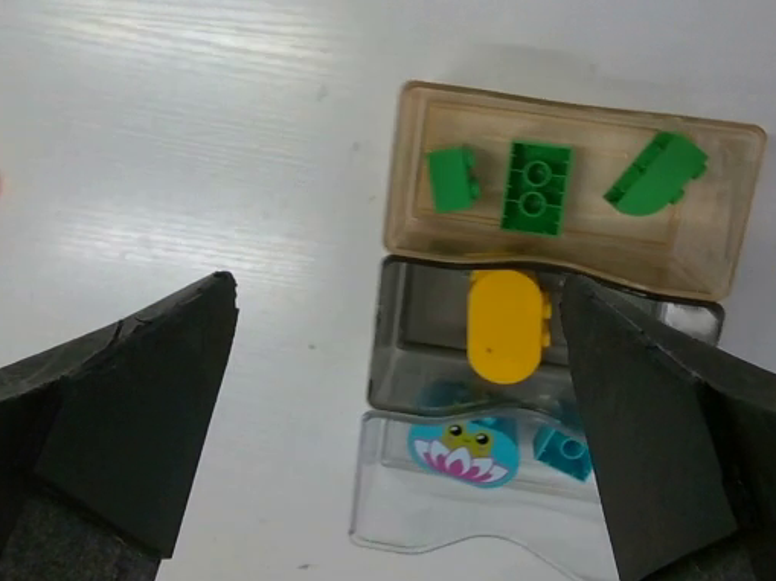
Which side of the image has the yellow-orange oval brick at pixel 505,324 in it, right or left? -> right
With the gripper at the image centre, which of its sides is more likely to bump the yellow-orange oval brick at pixel 505,324, right or left? -> right
